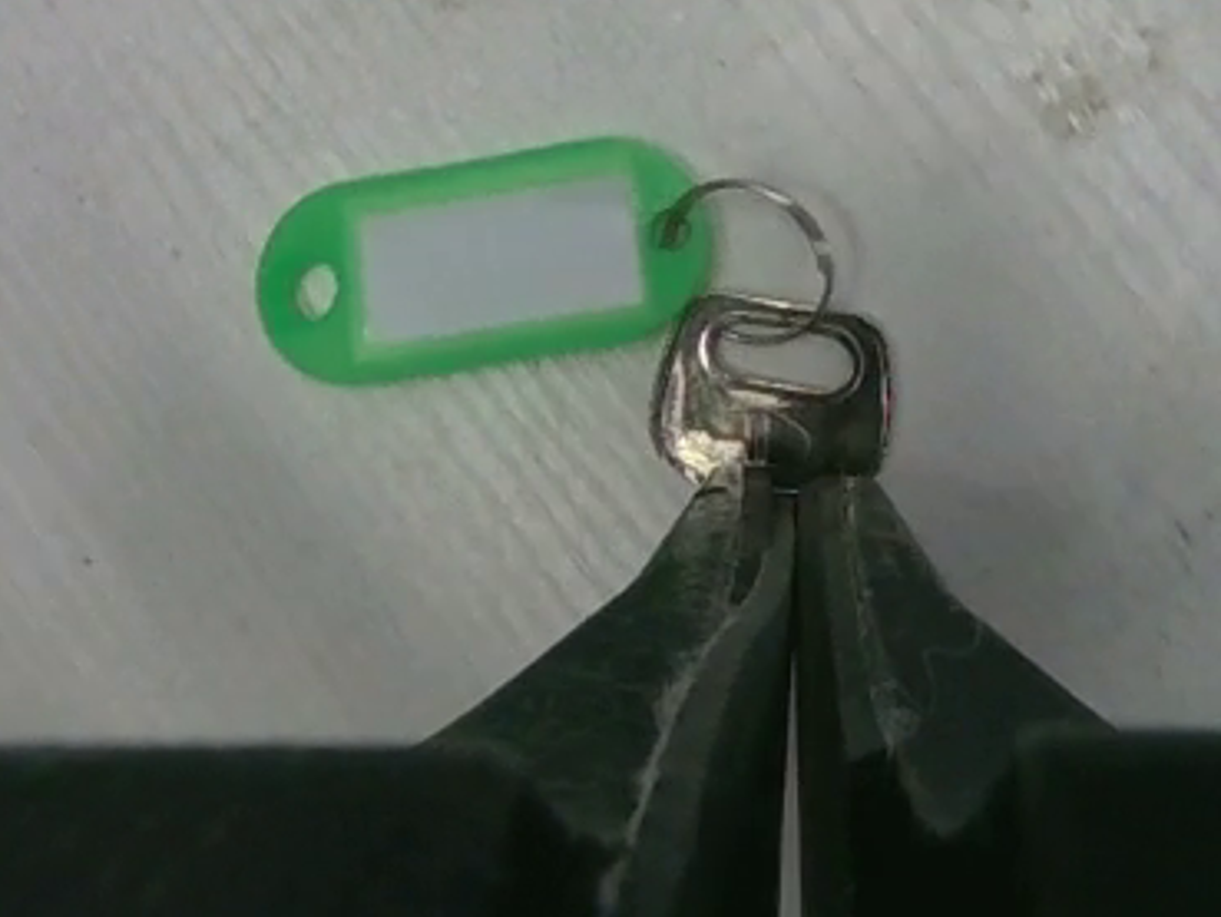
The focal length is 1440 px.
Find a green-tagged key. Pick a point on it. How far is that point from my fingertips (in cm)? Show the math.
Where the fingertips would meet: at (790, 495), depth ≈ 14.9 cm
Green-tagged key: at (474, 263), depth ≈ 15.2 cm
Forward = object depth - fingertip depth = 15.2 - 14.9 = 0.3 cm
Right of the fingertips ≈ -3.3 cm
Down from the fingertips ≈ -2.4 cm
Distance = sqrt(forward^2 + right^2 + down^2) = sqrt(0.3^2 + (-3.3)^2 + (-2.4)^2) = 4.1 cm
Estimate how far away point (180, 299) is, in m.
0.16
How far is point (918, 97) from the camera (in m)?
0.15
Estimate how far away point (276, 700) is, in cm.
15.8
